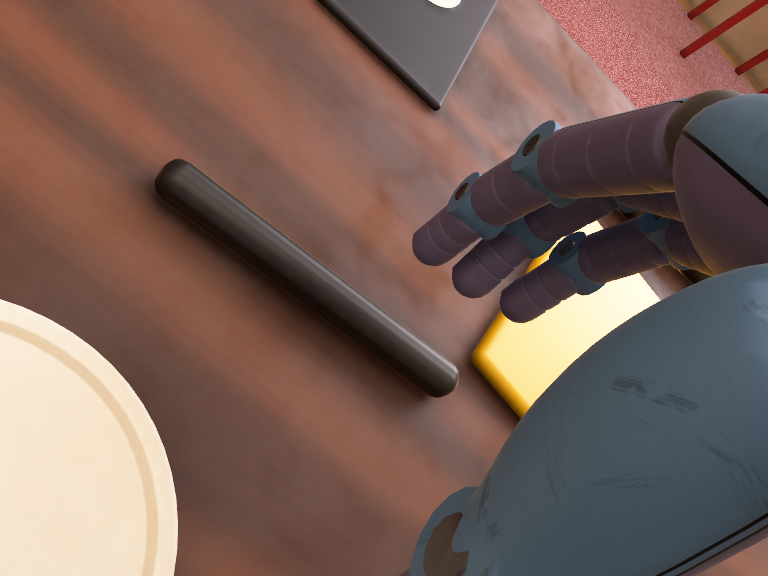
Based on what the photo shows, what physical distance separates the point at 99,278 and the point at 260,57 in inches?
4.68

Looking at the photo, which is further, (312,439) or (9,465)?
(312,439)

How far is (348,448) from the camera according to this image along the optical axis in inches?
9.79

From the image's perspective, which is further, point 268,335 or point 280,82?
point 280,82

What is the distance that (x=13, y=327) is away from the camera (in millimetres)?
162

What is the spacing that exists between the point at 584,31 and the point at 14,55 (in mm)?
2224

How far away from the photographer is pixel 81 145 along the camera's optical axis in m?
0.231

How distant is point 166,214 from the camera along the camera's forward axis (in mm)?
240

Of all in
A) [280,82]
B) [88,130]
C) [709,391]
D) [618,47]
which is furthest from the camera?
[618,47]

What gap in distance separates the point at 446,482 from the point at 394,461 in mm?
24

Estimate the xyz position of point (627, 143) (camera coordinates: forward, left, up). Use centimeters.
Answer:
(14.2, -4.7, 2.8)

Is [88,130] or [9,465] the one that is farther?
[88,130]

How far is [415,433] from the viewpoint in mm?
268

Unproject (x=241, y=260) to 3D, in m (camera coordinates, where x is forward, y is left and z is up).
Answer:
(0.250, 0.049, 0.009)

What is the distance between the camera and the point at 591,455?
8.7 cm

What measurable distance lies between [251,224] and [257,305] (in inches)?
1.10

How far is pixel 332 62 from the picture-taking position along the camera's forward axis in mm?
313

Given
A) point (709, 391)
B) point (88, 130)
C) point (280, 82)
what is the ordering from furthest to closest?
point (280, 82), point (88, 130), point (709, 391)

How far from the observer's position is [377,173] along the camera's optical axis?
1.001ft

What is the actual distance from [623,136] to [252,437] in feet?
0.477

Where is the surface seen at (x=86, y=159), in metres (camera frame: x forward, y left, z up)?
(0.230, 0.094, 0.040)

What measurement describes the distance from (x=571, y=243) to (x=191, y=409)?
0.408ft

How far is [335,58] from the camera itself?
31.5 cm
